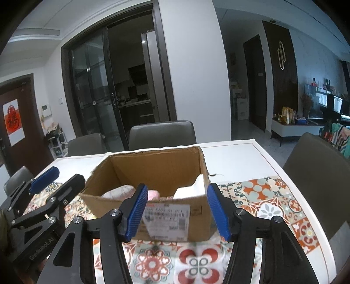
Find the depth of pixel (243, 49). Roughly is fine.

237 cm

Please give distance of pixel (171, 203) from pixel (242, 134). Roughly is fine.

261 cm

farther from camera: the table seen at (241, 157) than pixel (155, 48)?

No

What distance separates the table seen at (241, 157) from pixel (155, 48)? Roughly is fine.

145 cm

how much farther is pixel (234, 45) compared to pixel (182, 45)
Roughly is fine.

141 cm

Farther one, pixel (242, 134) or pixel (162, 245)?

Pixel (242, 134)

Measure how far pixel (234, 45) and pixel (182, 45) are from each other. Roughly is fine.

262 cm

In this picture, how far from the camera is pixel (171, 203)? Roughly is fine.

17 cm

